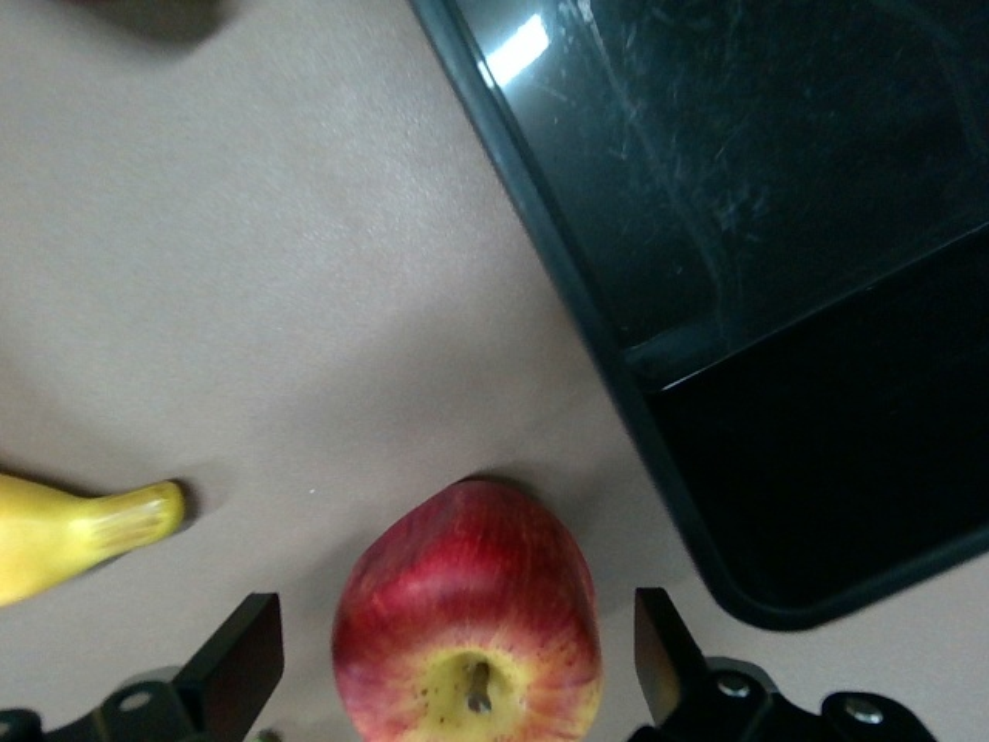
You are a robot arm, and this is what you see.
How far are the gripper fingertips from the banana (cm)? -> 11.8 cm.
